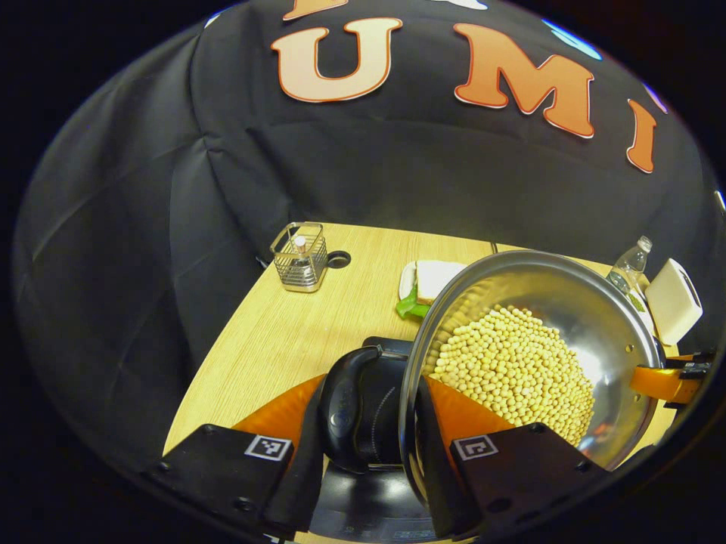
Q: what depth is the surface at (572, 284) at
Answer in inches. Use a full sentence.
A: The surface at (572, 284) is at a depth of 6.9 in.
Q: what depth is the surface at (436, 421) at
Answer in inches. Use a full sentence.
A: The surface at (436, 421) is at a depth of 3.4 in.
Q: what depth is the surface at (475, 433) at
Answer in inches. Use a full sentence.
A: The surface at (475, 433) is at a depth of 2.8 in.
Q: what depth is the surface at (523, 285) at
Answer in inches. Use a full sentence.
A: The surface at (523, 285) is at a depth of 7.8 in.
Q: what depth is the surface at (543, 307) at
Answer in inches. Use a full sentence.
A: The surface at (543, 307) is at a depth of 7.9 in.
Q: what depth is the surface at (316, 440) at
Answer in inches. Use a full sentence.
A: The surface at (316, 440) is at a depth of 3.2 in.
